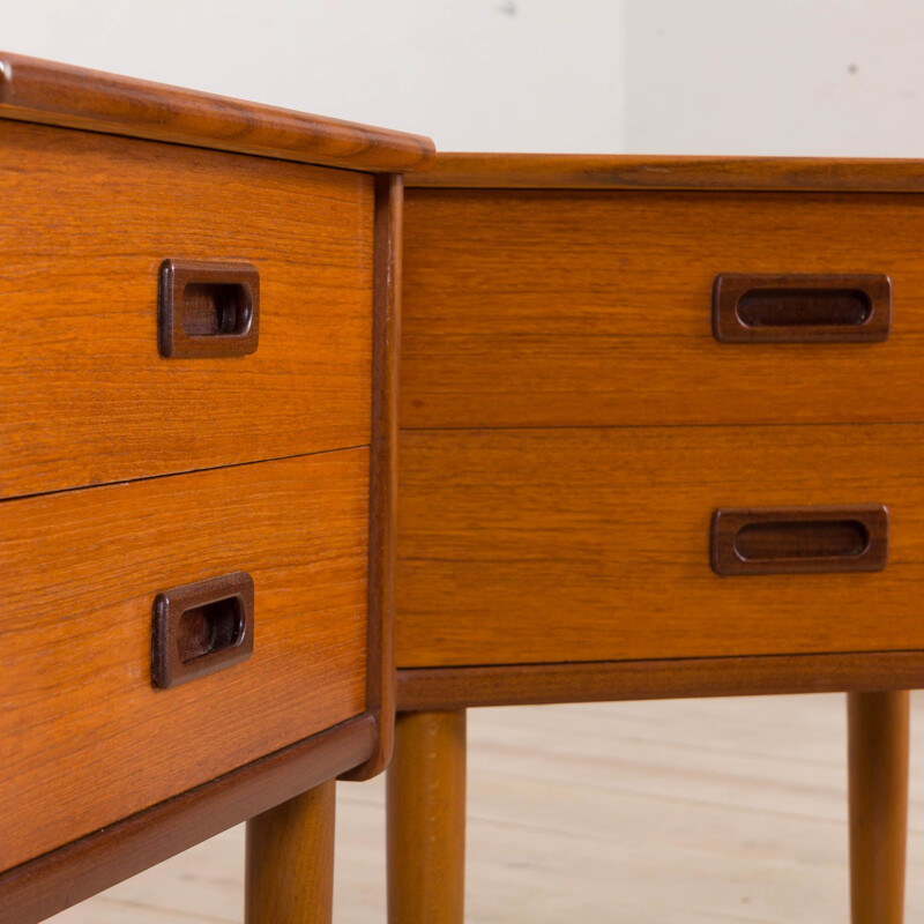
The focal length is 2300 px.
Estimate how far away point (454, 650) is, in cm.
123.7
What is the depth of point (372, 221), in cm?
115.4
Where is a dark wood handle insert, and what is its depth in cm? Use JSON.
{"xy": [800, 310], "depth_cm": 125.5}
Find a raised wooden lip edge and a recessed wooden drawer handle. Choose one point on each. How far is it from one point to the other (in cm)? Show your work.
Raised wooden lip edge: pixel (382, 470), depth ~ 116.6 cm
Recessed wooden drawer handle: pixel (799, 541), depth ~ 126.4 cm
Offset across the image ~ 22.9 cm
Depth offset = 126.4 - 116.6 = 9.8 cm
Distance = sqrt(offset across the image**2 + depth offset**2) = sqrt(22.9**2 + 9.8**2) = 24.9 cm
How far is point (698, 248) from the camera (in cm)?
122.8
